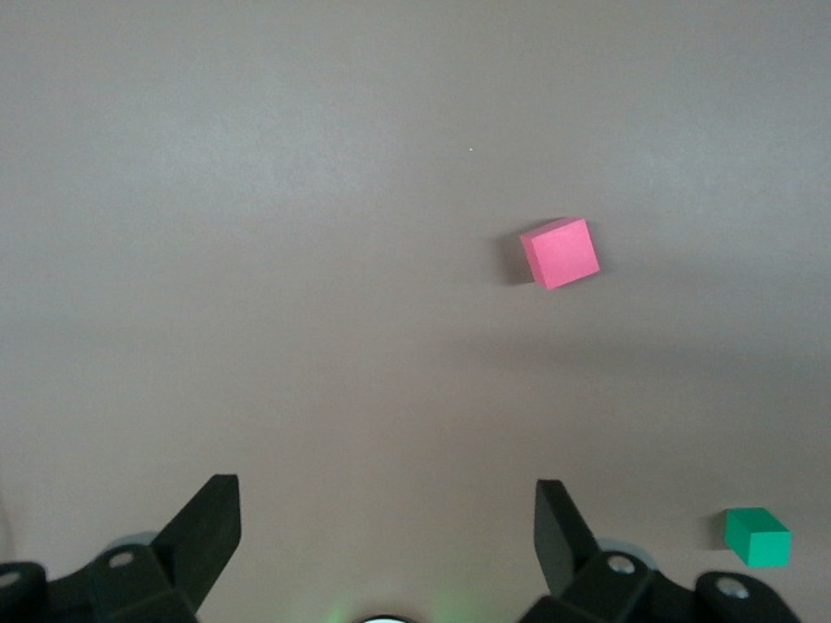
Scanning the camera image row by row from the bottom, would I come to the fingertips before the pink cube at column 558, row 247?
Yes.
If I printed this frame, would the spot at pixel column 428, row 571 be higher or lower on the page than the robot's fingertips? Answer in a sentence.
In the frame, the spot at pixel column 428, row 571 appears lower than the robot's fingertips.
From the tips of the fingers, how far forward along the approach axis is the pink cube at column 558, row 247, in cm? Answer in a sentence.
To be level with the pink cube at column 558, row 247, the gripper must still advance 37.7 cm.
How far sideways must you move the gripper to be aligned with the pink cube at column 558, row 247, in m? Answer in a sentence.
Relative to the jaws, the side-to-side position of the pink cube at column 558, row 247 is 0.157 m right.
